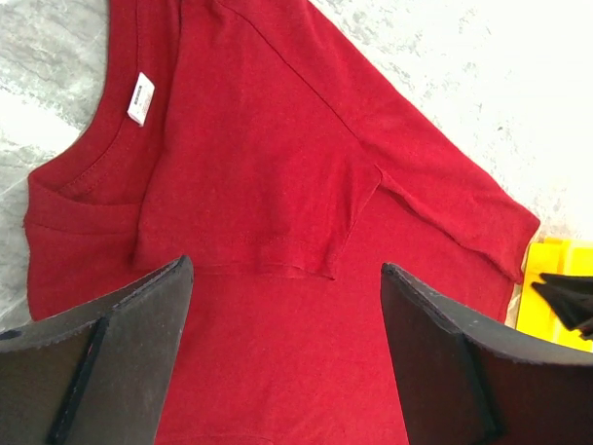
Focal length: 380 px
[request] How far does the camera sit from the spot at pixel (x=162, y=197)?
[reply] ~9.8 inches.
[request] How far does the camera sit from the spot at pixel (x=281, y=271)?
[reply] ~12.3 inches.
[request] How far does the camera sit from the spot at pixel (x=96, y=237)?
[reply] ~9.0 inches.
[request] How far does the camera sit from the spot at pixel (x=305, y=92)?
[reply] ~12.2 inches.
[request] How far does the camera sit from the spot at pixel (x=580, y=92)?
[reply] ~27.1 inches.
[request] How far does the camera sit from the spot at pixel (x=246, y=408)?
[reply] ~12.5 inches.
